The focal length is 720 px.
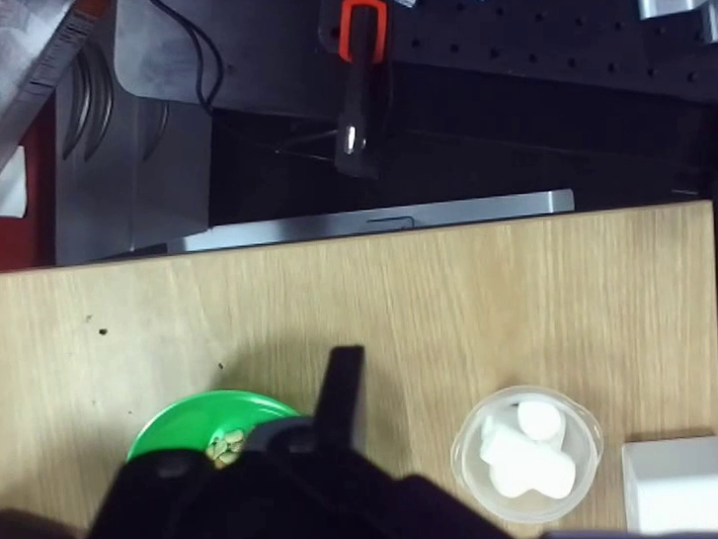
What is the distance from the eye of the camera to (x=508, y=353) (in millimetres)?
533

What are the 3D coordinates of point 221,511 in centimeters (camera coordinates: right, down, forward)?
(-2.0, 3.6, 11.0)

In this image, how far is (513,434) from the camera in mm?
471

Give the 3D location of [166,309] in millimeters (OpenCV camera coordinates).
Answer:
(-145, 30, 568)

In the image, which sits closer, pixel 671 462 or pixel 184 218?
pixel 671 462

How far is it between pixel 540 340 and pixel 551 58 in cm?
20.0

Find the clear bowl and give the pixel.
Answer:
(588, 451)

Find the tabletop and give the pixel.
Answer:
(433, 293)

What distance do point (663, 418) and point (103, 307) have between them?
43.4cm

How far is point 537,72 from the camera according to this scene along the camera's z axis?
18.69 inches

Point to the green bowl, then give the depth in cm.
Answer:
(172, 427), 54.0 cm

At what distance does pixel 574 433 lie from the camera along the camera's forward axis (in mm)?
477

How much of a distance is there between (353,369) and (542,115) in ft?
1.266

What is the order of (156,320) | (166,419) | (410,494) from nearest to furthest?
(410,494)
(166,419)
(156,320)

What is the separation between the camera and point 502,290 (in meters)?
0.527

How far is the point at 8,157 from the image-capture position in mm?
796

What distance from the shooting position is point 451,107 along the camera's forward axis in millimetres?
495

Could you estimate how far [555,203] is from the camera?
1275 millimetres

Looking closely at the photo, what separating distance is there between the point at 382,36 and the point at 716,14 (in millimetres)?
210
